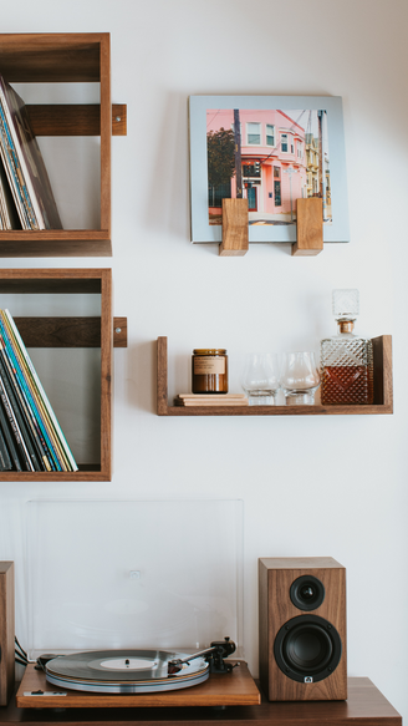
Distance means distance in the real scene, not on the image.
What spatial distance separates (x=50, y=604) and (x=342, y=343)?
99 cm

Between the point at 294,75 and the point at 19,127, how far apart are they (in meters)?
0.75

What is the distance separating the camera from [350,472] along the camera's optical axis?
159cm

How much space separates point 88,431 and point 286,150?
0.89 meters

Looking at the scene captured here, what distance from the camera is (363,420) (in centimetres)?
160

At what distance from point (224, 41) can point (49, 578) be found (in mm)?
1487

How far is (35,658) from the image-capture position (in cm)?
149

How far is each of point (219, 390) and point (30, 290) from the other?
20.8 inches

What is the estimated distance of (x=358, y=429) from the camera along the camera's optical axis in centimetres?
160

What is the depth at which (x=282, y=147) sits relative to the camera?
159 centimetres

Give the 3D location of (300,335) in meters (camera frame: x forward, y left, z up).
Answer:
(1.60, -0.26, 0.07)

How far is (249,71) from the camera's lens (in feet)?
5.30

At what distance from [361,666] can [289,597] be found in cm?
39

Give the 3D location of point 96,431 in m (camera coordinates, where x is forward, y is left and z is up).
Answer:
(1.41, 0.25, -0.16)

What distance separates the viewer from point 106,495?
156 cm

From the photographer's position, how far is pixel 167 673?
1.30 m

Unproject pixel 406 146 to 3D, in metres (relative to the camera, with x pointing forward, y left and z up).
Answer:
(1.64, -0.55, 0.59)

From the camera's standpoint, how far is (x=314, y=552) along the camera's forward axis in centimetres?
157
